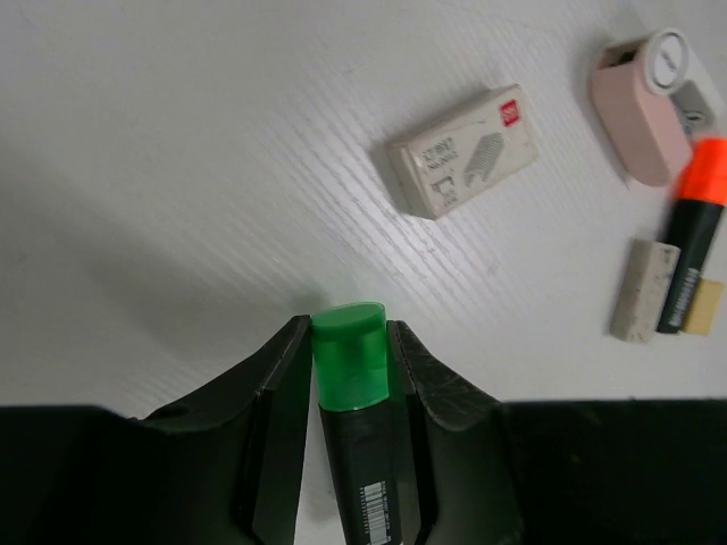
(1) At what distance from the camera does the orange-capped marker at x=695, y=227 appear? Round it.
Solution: ~23 cm
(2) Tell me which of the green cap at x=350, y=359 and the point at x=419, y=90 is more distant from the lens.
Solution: The point at x=419, y=90
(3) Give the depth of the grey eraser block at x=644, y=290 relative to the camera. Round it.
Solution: ~23 cm
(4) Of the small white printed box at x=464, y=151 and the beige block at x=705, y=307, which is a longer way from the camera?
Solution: The beige block
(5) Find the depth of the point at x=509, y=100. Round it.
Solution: ~17 cm
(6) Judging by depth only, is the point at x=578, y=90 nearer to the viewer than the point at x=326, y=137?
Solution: No
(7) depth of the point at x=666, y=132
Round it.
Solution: ~19 cm
